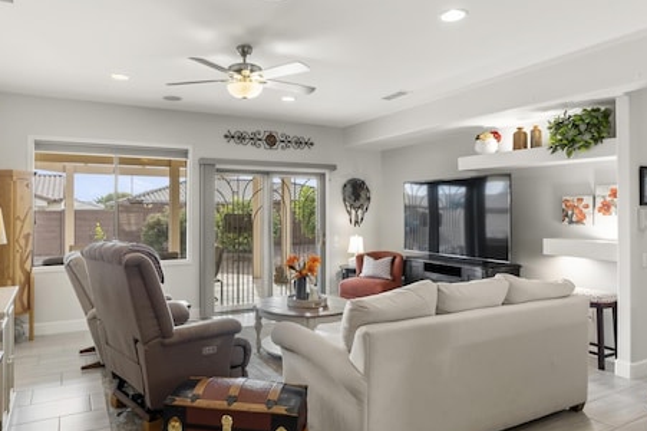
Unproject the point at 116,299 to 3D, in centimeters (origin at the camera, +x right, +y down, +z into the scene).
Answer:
(-128, 52, 270)

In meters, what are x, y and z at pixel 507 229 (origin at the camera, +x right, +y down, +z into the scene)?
(2.05, 0.16, 5.28)

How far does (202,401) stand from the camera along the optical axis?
7.51ft

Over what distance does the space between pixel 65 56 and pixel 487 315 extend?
3.97 meters

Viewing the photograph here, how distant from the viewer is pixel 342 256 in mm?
7379

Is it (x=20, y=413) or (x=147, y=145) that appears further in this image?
(x=147, y=145)

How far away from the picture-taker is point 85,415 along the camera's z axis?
2.97 m

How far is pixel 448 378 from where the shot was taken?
2.53 metres

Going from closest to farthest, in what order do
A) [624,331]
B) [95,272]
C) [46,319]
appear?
[95,272] < [624,331] < [46,319]

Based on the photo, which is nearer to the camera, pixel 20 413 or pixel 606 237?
pixel 20 413

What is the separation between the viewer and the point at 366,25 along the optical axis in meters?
3.44

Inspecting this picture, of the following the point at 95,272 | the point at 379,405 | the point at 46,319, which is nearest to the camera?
the point at 379,405

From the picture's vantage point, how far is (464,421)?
8.61 feet

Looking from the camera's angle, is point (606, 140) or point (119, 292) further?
point (606, 140)

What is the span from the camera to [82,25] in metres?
3.23

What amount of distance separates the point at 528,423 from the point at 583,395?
0.48m

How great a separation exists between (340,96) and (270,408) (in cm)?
401

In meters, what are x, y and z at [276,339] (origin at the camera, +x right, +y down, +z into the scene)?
(-0.31, 0.81, 2.91)

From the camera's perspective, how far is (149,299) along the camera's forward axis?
2582 mm

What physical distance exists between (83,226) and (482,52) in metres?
4.82

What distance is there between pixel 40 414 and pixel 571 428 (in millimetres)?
3540

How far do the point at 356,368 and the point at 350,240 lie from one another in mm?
4956

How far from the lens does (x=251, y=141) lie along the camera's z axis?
6.50 m
